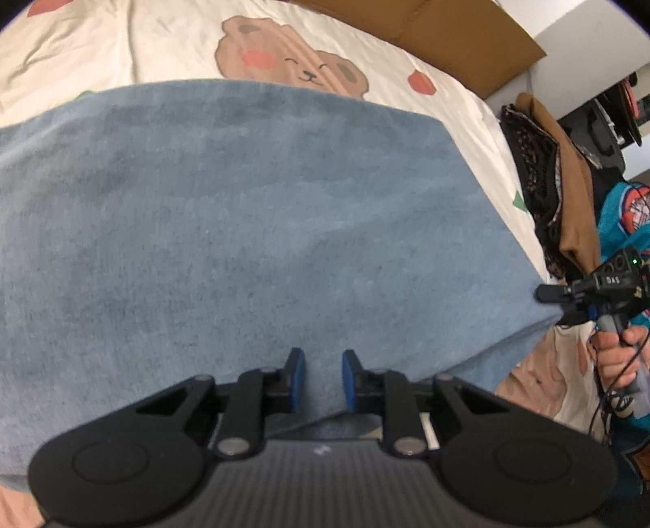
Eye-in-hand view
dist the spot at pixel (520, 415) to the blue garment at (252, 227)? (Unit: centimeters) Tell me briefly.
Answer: About 16 cm.
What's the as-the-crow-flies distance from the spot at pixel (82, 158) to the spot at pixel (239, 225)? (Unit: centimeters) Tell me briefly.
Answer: Just about 11 cm.
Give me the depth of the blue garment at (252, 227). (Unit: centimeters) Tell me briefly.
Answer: 17 cm from the camera.
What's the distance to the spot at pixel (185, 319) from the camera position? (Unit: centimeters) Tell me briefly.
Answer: Somewhere near 14 cm.
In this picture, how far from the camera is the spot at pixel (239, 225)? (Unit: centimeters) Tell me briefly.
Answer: Estimated at 17 cm.
